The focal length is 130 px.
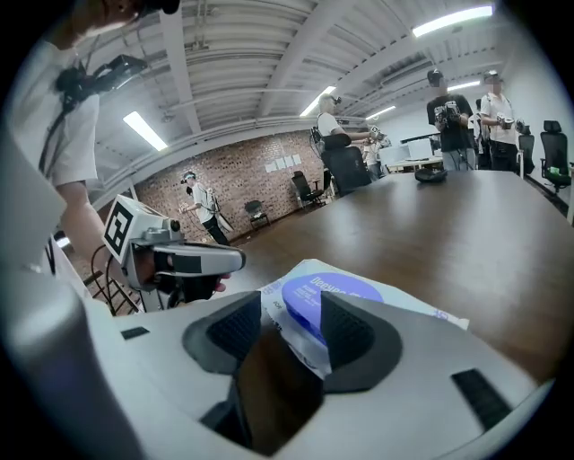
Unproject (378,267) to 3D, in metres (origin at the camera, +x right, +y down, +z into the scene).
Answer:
(0.136, 0.060, 0.176)

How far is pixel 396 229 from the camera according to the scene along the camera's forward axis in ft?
0.779

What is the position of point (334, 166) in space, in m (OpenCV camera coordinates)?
(0.446, -0.578, 1.201)

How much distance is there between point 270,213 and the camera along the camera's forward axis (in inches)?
150.86

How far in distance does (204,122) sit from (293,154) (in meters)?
2.582

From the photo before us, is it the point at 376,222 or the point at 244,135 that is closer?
the point at 376,222

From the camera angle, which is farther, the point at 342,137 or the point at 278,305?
the point at 342,137

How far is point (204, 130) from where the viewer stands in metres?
2.290

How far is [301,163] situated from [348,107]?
2694mm

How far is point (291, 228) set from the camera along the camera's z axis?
456 millimetres

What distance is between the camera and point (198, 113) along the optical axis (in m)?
2.071

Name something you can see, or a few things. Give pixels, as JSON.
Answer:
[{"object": "dark tabletop", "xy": [448, 234]}, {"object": "white wet wipes pack", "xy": [418, 302]}, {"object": "blue lid", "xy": [332, 290]}]

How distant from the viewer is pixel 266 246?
1.277 ft

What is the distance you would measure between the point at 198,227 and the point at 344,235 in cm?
365.5

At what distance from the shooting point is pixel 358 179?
1.217 meters

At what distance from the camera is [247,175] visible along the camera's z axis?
3.405 meters

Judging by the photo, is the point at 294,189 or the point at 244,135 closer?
the point at 244,135

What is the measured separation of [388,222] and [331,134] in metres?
1.419
